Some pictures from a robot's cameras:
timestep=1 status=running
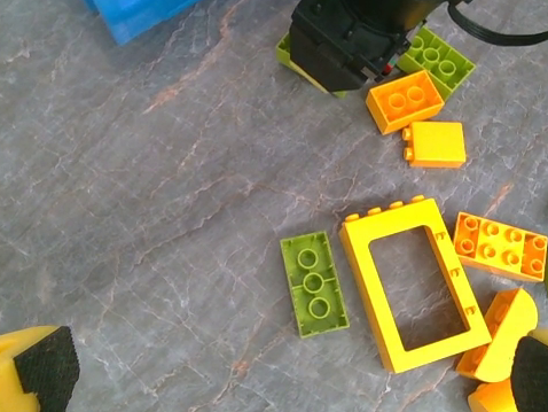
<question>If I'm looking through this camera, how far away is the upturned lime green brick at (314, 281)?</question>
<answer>30.0 cm.</answer>
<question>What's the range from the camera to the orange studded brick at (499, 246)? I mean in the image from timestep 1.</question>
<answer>30.5 cm.</answer>
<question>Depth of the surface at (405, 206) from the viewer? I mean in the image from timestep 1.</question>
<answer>29.8 cm.</answer>
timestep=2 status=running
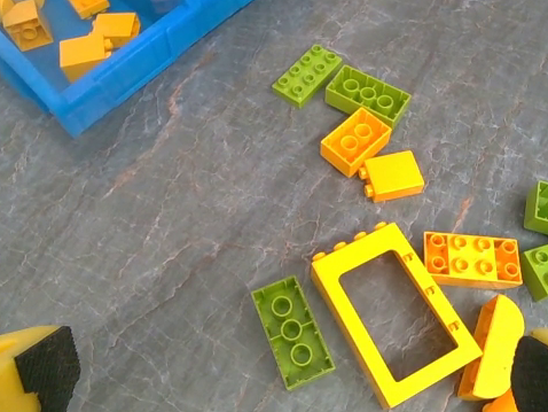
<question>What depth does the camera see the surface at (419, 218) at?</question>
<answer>33.9 cm.</answer>
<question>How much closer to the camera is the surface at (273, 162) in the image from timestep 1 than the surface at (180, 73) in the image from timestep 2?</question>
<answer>7.6 cm.</answer>
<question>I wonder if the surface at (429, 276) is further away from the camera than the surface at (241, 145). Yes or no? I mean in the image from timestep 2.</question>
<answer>No.</answer>
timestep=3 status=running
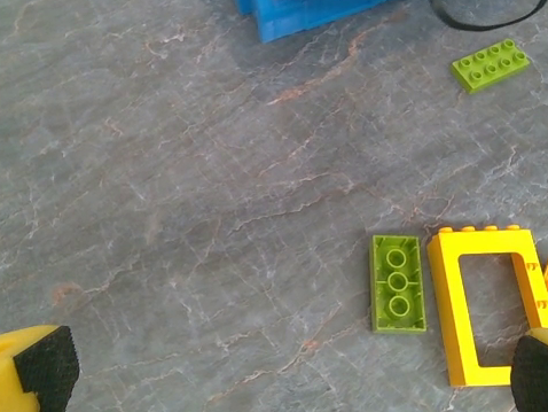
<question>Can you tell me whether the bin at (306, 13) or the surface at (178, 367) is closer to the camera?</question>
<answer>The surface at (178, 367).</answer>
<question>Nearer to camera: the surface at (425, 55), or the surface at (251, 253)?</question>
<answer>The surface at (251, 253).</answer>
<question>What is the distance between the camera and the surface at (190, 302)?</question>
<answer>32.6 cm.</answer>
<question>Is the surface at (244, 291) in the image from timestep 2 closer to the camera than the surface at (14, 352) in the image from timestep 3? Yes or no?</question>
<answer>No.</answer>
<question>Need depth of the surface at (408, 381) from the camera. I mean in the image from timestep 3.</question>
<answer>30.0 cm.</answer>
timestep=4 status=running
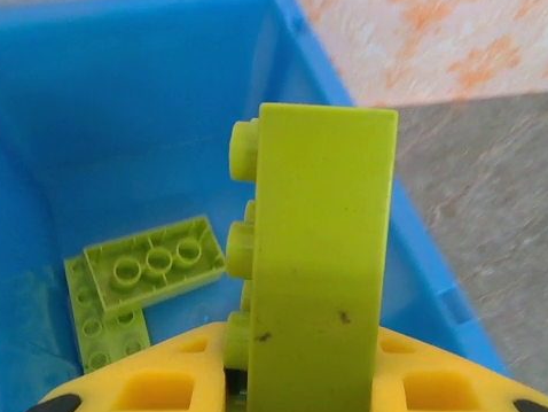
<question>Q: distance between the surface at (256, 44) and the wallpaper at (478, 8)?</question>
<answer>14.8 cm.</answer>
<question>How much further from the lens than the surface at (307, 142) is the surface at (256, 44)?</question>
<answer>16.6 cm.</answer>
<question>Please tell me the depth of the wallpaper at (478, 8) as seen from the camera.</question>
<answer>26.9 cm.</answer>
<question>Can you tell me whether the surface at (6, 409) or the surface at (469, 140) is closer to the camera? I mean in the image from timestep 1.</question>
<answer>The surface at (6, 409).</answer>
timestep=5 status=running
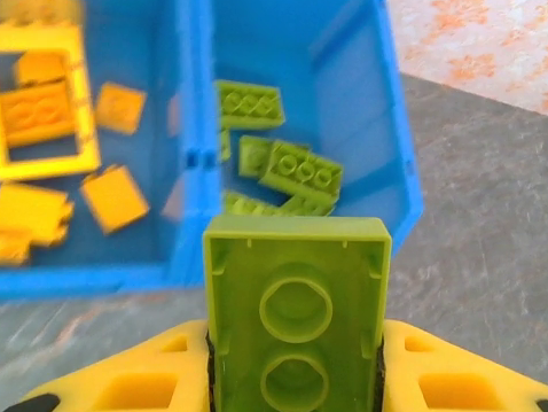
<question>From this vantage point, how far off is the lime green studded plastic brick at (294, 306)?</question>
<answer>8.2 cm.</answer>
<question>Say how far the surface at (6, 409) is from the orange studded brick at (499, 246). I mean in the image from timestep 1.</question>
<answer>30.3 cm.</answer>
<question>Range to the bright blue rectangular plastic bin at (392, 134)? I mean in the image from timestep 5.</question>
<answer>32.0 cm.</answer>
